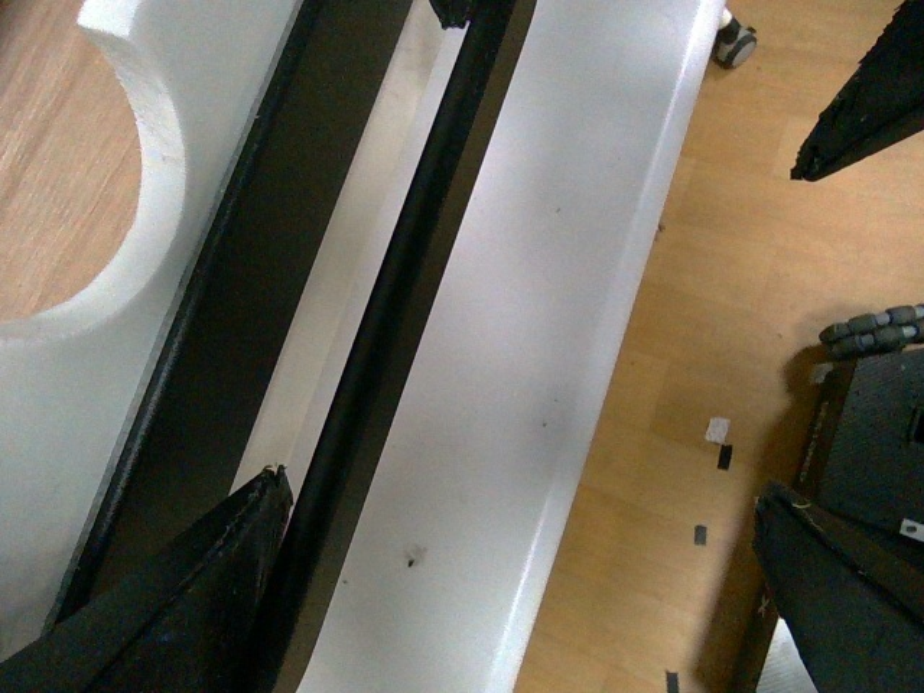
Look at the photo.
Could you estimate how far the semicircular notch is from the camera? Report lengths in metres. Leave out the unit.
0.082
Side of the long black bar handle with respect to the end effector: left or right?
left
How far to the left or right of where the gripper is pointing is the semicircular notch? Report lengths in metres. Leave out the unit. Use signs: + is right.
-0.064
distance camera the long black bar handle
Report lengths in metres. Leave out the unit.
0.094
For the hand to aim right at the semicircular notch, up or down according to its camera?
up
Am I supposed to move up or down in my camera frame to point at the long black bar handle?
up
